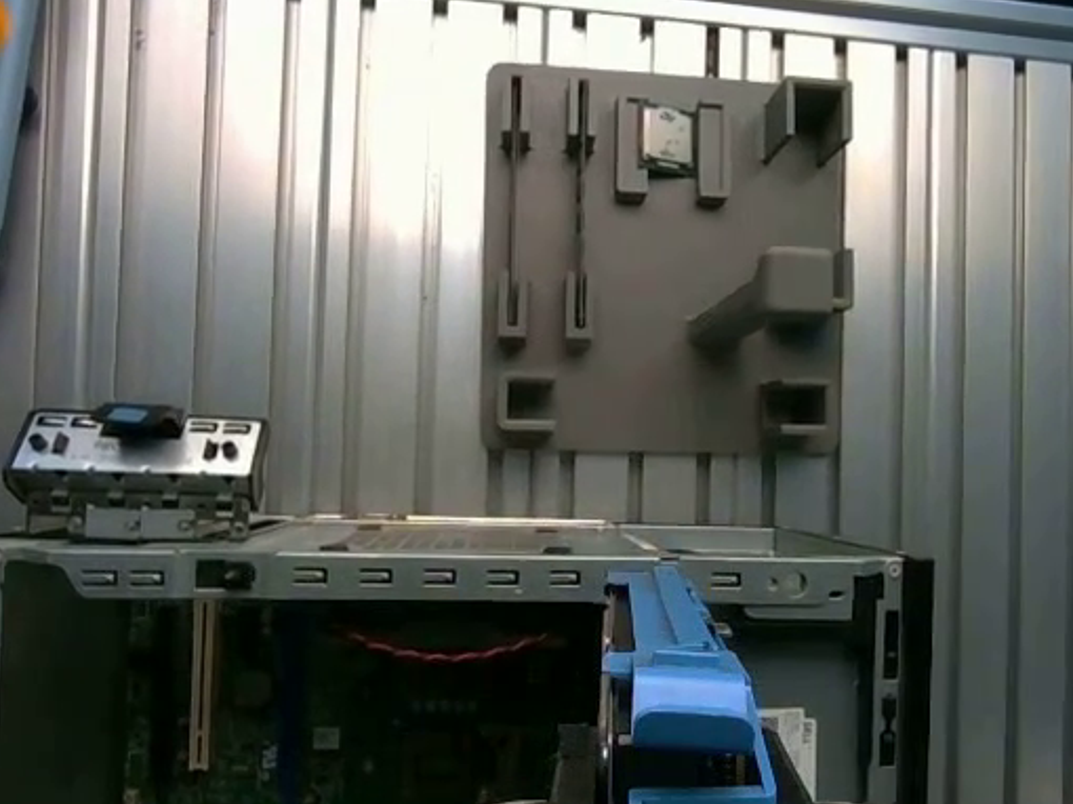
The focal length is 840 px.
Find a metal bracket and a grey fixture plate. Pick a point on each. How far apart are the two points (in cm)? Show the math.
Metal bracket: pixel (133, 455), depth ≈ 31.7 cm
Grey fixture plate: pixel (670, 266), depth ≈ 47.6 cm
Gap in the image plane ≈ 23.9 cm
Depth gap = 47.6 − 31.7 = 15.9 cm
Total distance = √(gap in the image plane² + depth gap²) = √(23.9² + 15.9²) = 28.7 cm
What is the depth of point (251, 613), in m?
0.424
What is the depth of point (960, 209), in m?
0.513
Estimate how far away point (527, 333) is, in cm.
44.4
